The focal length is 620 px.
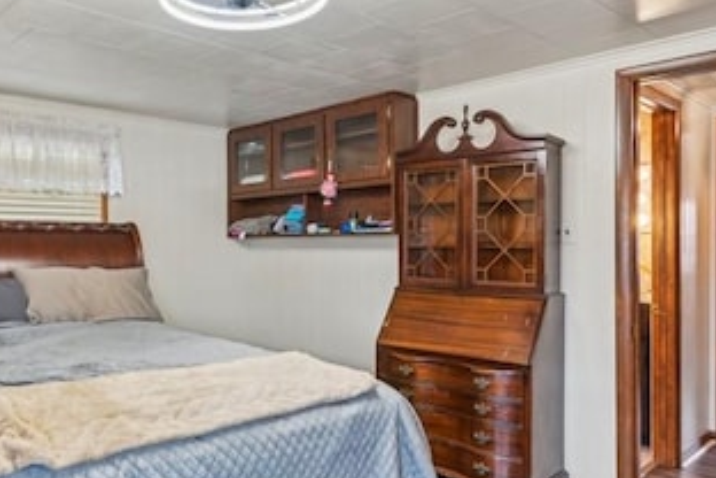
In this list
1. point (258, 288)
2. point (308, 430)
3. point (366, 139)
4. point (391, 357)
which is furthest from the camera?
point (258, 288)

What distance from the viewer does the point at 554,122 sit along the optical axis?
11.8 ft

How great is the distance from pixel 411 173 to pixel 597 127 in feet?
3.04

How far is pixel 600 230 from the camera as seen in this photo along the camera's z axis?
11.3 ft

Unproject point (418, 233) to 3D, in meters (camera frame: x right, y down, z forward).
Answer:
(0.31, -0.04, 3.76)

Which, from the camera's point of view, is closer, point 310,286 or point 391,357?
point 391,357

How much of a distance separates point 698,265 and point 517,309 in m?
1.81

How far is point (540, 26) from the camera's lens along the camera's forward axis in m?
2.91

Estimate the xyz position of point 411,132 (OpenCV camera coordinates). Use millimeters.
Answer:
(297, -673, 4072)

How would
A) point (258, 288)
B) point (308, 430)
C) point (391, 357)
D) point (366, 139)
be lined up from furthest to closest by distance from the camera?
1. point (258, 288)
2. point (366, 139)
3. point (391, 357)
4. point (308, 430)

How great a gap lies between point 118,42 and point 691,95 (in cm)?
346

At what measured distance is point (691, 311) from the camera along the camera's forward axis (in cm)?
441

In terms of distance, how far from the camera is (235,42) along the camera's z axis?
2.84 m

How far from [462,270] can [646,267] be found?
1.37m

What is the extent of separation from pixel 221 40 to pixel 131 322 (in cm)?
162

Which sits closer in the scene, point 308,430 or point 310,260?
point 308,430

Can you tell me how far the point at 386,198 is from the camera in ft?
13.9

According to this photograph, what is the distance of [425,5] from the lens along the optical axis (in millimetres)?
2538

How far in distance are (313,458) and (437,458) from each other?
1658mm

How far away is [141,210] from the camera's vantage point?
4192mm

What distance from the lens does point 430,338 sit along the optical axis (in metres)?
3.40

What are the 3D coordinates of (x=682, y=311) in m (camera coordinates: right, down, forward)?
(1.83, 0.42, 4.22)

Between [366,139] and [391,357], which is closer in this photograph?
[391,357]
